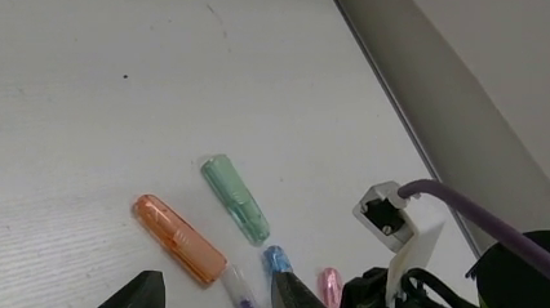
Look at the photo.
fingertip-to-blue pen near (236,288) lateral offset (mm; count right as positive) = +7
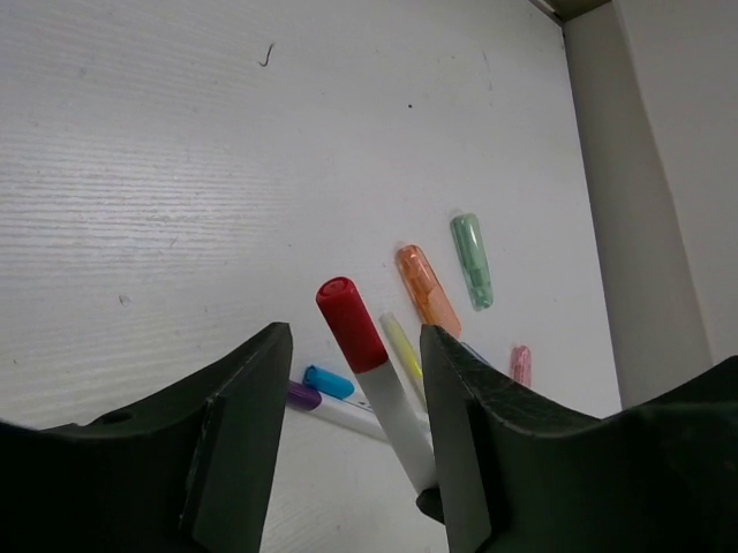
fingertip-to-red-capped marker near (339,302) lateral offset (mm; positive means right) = -4
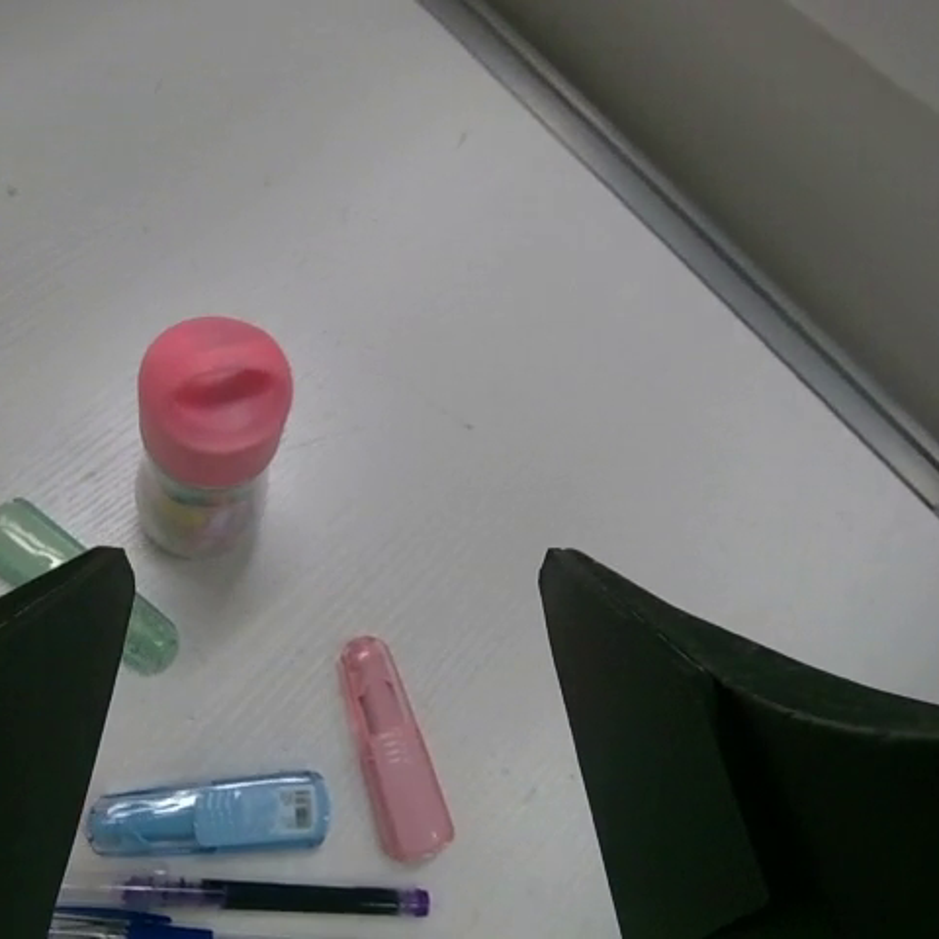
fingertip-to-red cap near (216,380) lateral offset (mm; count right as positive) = -32
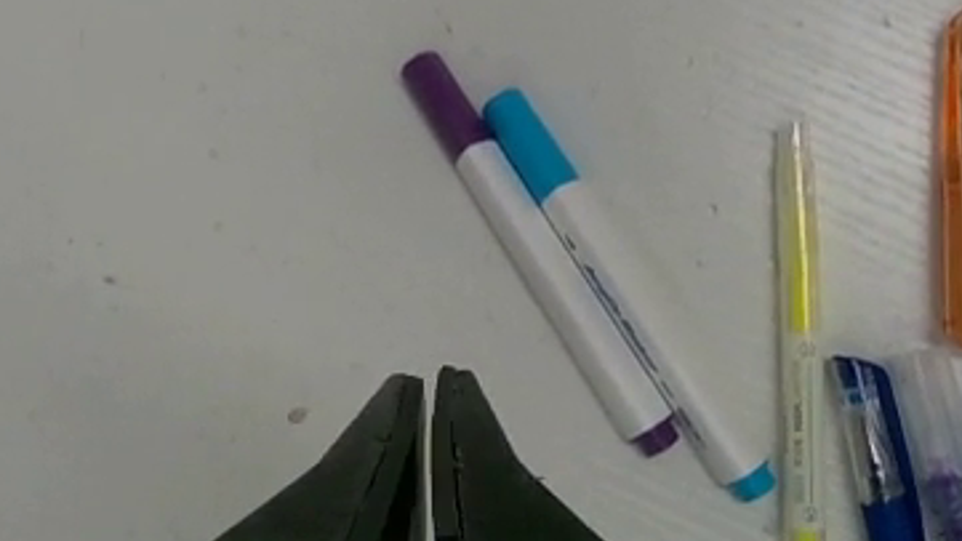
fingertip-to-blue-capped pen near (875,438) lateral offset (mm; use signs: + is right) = +104
